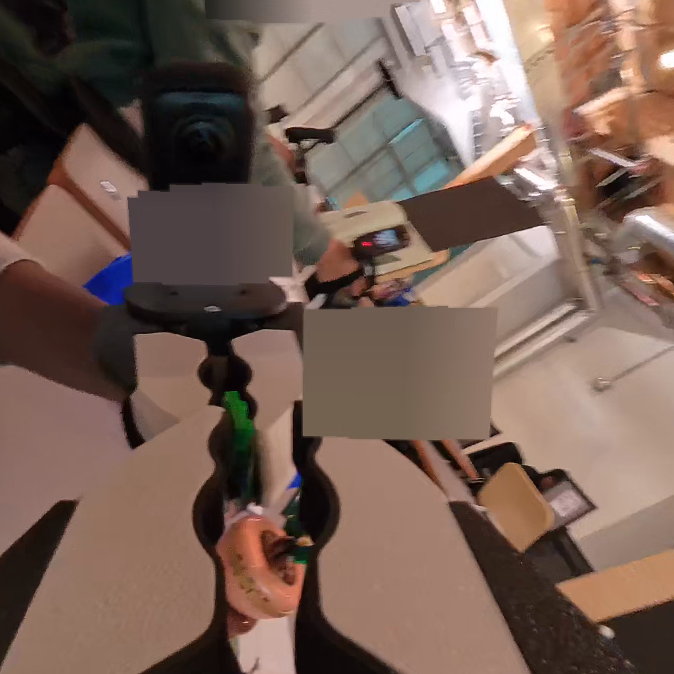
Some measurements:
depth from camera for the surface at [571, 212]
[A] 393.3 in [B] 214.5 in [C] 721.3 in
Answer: B
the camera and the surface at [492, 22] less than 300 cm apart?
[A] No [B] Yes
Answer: A
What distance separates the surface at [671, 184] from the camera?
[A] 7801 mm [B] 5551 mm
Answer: B
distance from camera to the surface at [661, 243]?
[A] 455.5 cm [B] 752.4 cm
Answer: A
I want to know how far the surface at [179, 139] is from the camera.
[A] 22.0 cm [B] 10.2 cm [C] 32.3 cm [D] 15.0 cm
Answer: A
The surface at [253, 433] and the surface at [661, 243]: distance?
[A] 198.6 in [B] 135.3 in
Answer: A
